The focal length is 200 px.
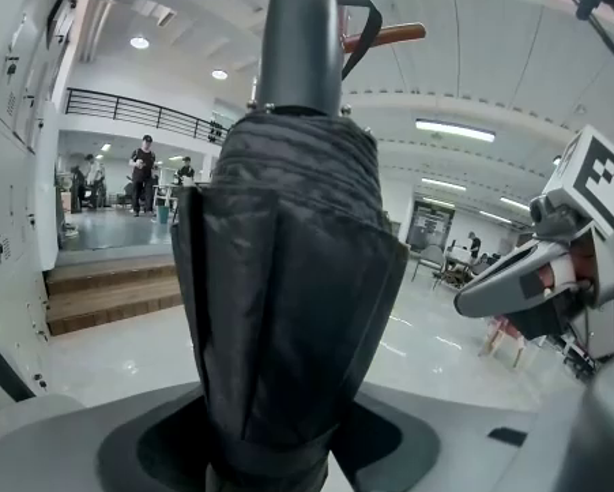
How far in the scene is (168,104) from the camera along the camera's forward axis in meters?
5.017

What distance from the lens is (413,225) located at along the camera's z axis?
7.159m

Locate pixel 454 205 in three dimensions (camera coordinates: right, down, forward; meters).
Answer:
(4.989, -1.507, 6.588)

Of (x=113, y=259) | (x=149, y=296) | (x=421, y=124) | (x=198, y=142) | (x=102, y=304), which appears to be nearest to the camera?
(x=102, y=304)

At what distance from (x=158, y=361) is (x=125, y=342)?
0.234 m

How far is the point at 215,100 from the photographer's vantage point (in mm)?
6437

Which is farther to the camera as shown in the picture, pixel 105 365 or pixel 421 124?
pixel 421 124

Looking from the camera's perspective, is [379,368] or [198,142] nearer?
[379,368]

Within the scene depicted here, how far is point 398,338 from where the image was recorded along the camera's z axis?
1540 mm

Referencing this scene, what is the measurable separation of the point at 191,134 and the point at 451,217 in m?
9.053

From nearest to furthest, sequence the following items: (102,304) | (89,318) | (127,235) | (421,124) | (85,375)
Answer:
(85,375), (89,318), (102,304), (127,235), (421,124)

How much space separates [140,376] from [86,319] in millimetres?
528

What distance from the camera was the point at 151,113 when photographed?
185.29 inches

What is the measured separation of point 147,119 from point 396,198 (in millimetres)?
8111

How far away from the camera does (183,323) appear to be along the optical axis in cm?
101.6

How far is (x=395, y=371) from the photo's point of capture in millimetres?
1101

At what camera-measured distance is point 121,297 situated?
3.015 ft

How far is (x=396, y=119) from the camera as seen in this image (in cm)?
350.2

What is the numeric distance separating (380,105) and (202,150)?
5.985m

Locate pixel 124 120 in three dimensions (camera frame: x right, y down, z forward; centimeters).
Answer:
(-471.7, -375.3, 404.4)

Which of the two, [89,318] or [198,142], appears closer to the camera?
[89,318]

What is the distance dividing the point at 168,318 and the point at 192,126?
731.1 cm

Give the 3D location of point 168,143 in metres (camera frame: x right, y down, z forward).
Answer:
(-4.098, -3.370, 5.341)
